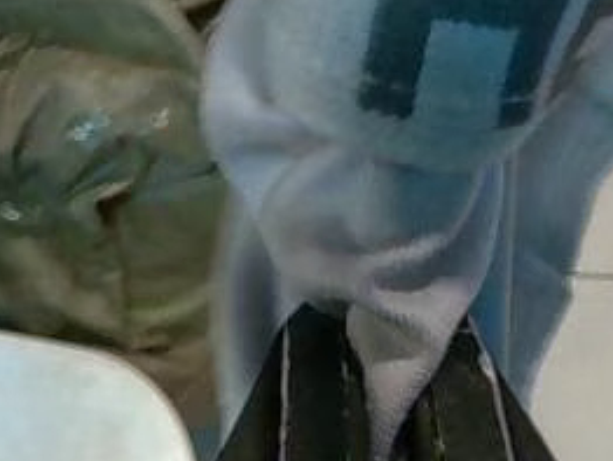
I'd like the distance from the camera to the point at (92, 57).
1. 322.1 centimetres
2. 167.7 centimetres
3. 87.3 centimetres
3
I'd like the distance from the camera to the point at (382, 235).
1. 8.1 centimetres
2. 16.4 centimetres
1
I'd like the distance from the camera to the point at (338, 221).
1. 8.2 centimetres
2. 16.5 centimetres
1
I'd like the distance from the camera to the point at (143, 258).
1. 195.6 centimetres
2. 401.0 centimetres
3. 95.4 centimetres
3
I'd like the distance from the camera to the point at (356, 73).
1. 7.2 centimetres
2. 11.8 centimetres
1
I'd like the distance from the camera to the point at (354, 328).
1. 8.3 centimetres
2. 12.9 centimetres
1
